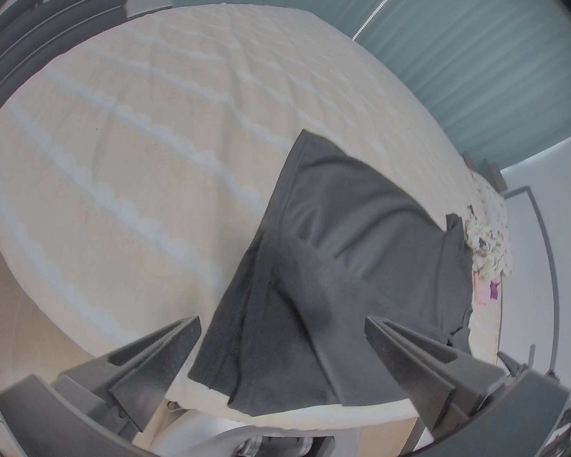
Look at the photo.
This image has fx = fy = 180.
### camera distance: point (336,363) less than point (280,372)? Yes or no?
No.

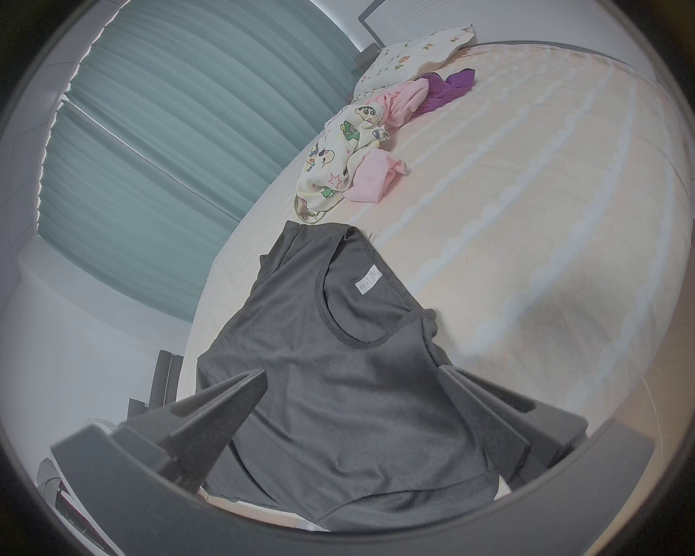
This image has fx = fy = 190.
### camera distance: point (222,255) less than point (359,159)? Yes or no?
No.

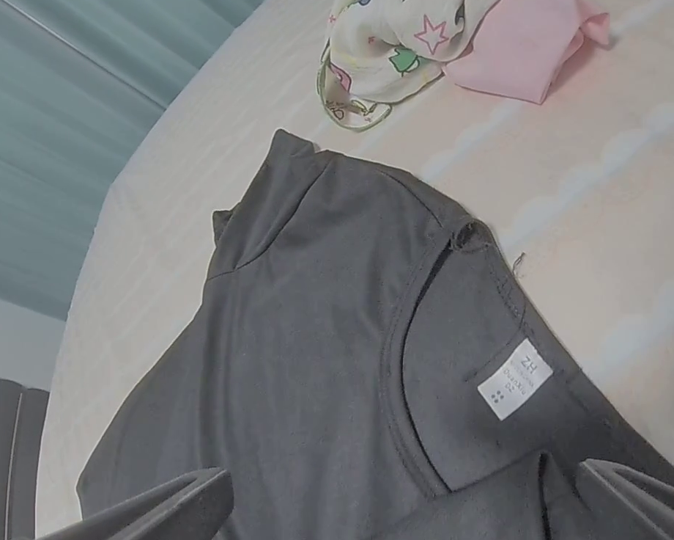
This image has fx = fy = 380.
### camera distance: point (337,431) less than point (351,44)? Yes or no?
Yes.

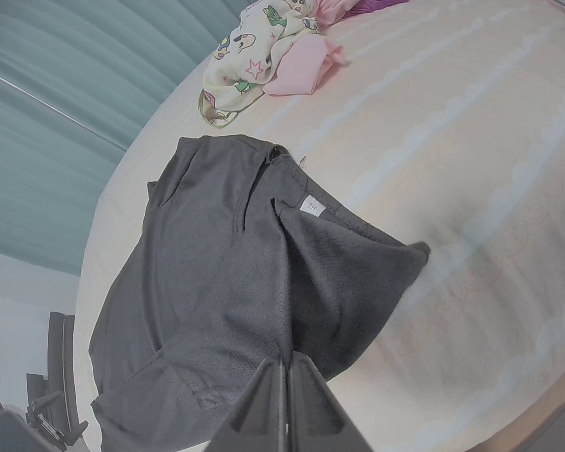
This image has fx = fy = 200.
### camera distance: point (250,83) less than point (283,191)? Yes or no?
No.

